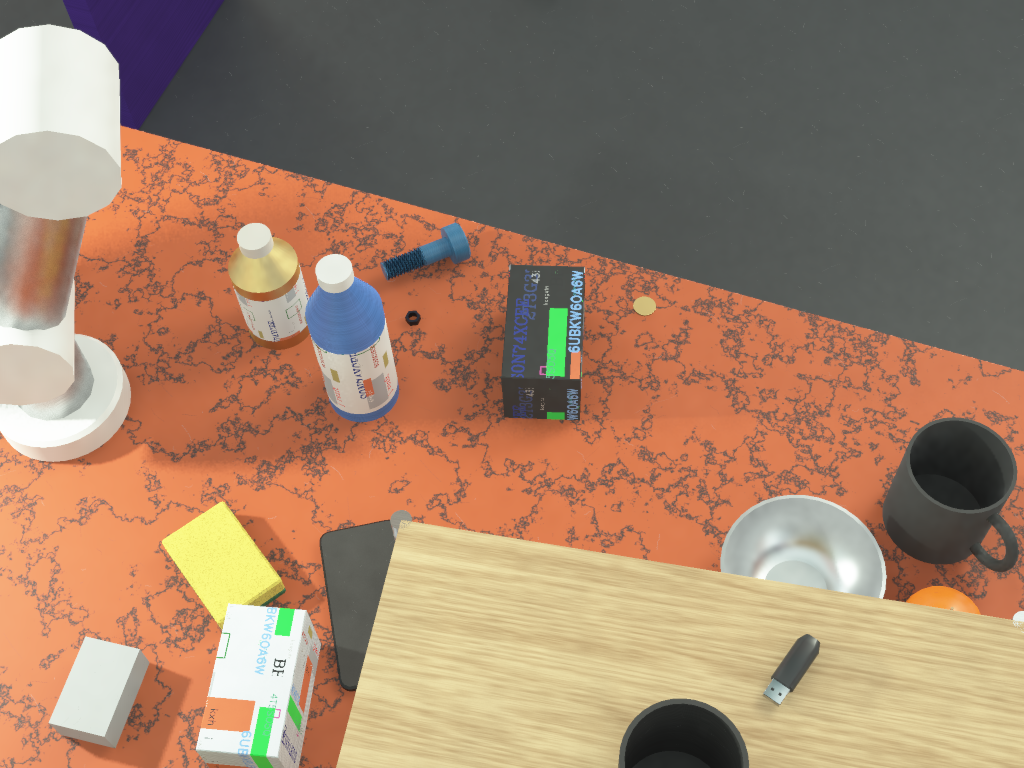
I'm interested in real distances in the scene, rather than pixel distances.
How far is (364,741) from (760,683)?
9.61 inches

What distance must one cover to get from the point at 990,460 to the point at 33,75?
2.636ft

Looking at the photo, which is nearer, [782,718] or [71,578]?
[782,718]

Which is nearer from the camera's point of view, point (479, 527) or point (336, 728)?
point (336, 728)

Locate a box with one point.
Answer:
(260, 689)

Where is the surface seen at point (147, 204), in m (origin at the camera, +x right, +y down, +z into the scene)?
(-0.373, -0.184, 1.408)

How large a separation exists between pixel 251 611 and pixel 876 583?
1.659 ft

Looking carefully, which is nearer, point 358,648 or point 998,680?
point 998,680

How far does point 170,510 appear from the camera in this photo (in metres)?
1.225

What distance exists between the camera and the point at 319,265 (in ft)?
3.673

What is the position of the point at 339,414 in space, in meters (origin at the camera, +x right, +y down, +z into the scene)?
(-0.159, 0.028, 1.268)

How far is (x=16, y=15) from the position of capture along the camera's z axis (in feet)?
8.090

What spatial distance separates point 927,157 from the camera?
2.220 m

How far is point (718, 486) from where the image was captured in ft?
3.994

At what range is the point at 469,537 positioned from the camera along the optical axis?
0.902 meters

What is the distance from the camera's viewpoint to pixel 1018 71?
2310 millimetres

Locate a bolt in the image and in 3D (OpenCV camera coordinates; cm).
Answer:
(430, 253), at (-7.9, -12.6, 132.9)

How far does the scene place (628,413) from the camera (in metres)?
1.260

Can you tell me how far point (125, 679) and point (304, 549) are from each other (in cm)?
18.4
